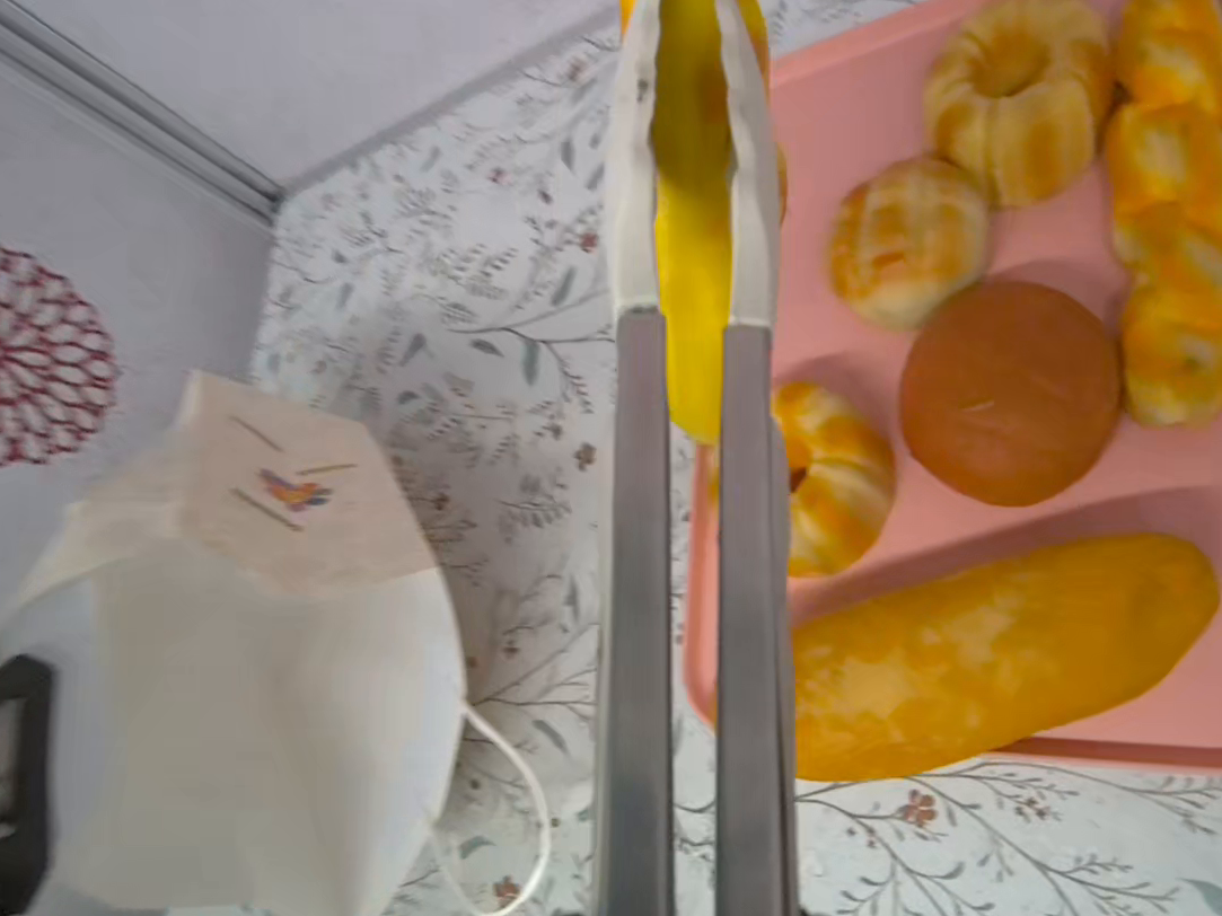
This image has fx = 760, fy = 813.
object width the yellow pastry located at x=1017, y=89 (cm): 8.6
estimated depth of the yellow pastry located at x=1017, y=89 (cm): 36.4
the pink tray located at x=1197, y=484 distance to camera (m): 0.317
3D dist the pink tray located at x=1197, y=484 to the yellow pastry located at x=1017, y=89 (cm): 19.5
